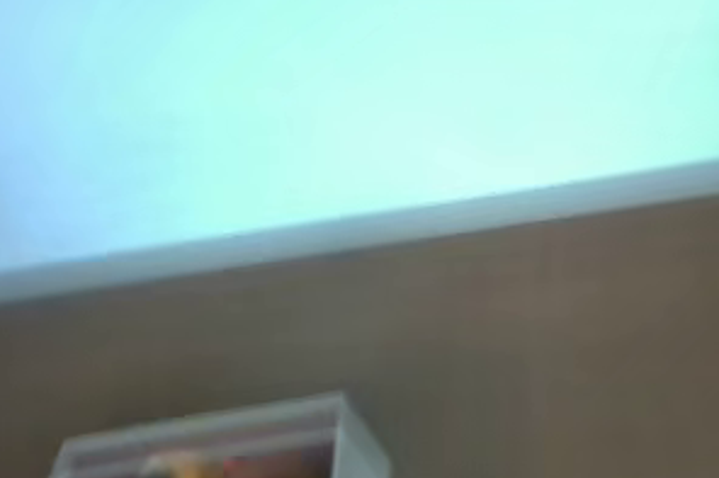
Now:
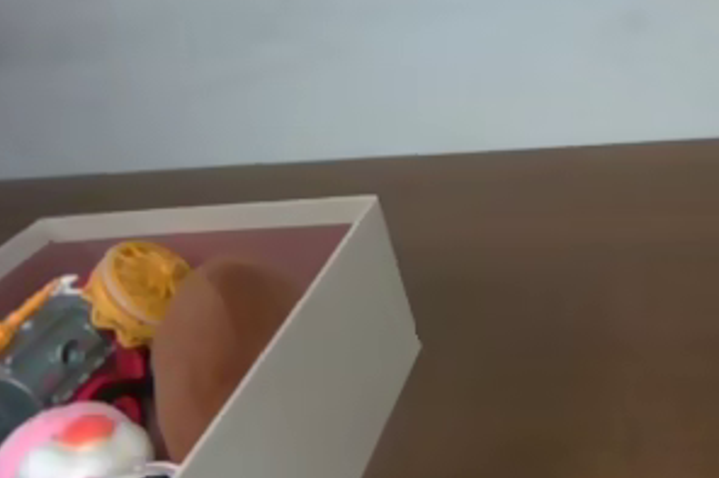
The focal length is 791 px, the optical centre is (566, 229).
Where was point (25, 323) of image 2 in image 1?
out of view
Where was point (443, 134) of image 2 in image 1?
[344, 212]
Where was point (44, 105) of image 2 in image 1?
out of view
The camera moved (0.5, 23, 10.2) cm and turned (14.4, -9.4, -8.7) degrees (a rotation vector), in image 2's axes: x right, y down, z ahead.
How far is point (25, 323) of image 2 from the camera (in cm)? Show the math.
Match in image 1: out of view, so can't triangulate
Depth by eye ~ 35.3 cm
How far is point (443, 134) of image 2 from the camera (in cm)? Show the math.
Match in image 1: (344, 212)
Lens distortion: small
With the camera's turn undone = (344, 212) rotated by (-14.4, 9.4, 8.7) degrees = (466, 387)
Disparity in y = 387 - 134 = 253 px
Pixels from centre = 387 - 229 = 158 px
Depth = (focal length * move down - pixels from centre * move ahead) / disparity = (791 * 23 - 158 * 10.2) / 253 = (18193 - 1611.6) / 253 = 16581.4 / 253 = 65.5 cm
